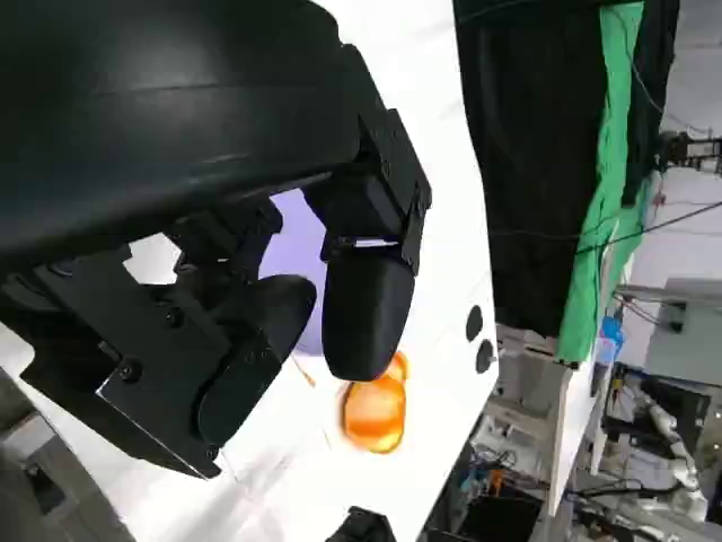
What's the camera's distance to the plate at (296,242) in m? 0.33
Tell me how far into the scene pixel (373,468) sits, measured from the camera. Use m. 0.48
Depth of pixel (623,465) from the viewer in m? 2.89
pixel (457,215) or pixel (667,404) nearer to camera pixel (457,215)
Tell me the distance from the camera to pixel (79,484). Use m. 0.82
Give the depth of pixel (685,234) relative to the camera. Use m. 1.70
how far apart pixel (667,404) and the plate at (296,242)
Use m. 2.54
